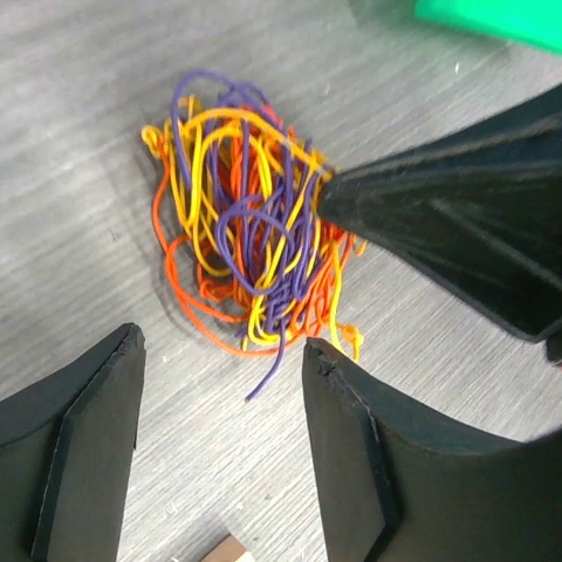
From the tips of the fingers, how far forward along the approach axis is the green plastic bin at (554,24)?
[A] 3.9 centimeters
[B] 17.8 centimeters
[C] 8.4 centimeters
[B] 17.8 centimeters
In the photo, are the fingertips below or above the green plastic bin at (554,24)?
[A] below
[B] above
[A] below
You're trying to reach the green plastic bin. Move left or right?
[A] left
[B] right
[B] right
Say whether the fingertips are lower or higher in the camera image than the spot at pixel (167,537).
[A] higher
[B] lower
[A] higher
